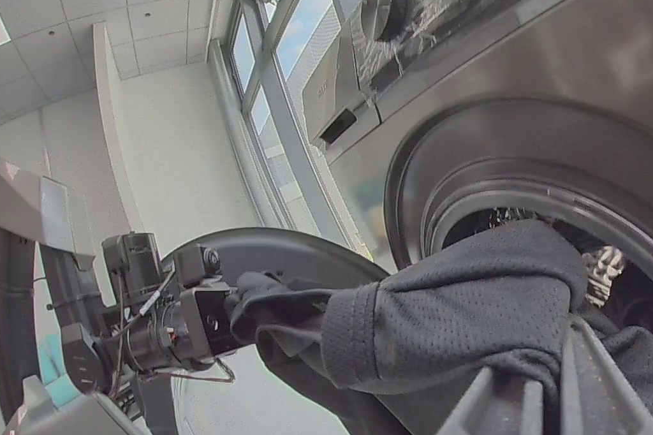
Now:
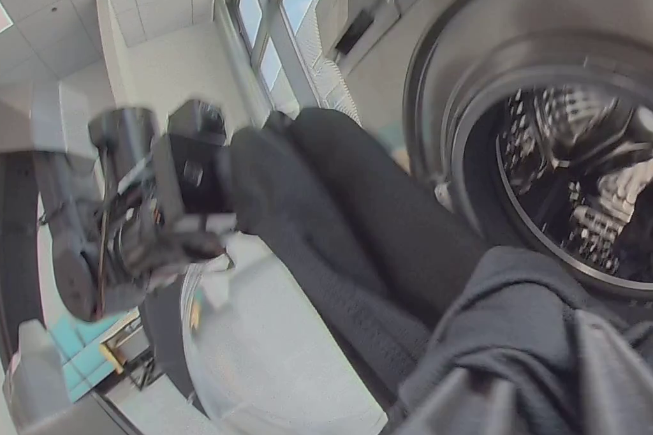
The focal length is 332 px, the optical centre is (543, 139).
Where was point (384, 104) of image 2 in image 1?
[366, 195]
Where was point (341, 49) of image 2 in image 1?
[326, 138]
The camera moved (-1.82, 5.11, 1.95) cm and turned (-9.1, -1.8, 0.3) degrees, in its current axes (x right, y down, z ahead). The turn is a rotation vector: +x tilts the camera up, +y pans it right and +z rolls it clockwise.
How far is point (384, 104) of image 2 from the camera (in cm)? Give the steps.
Same point in image 1: (366, 195)
Lens distortion: too large to triangulate
Estimated depth: about 38.4 cm
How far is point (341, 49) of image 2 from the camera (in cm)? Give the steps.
Same point in image 1: (326, 138)
Lens distortion: too large to triangulate
Estimated depth: about 37.7 cm
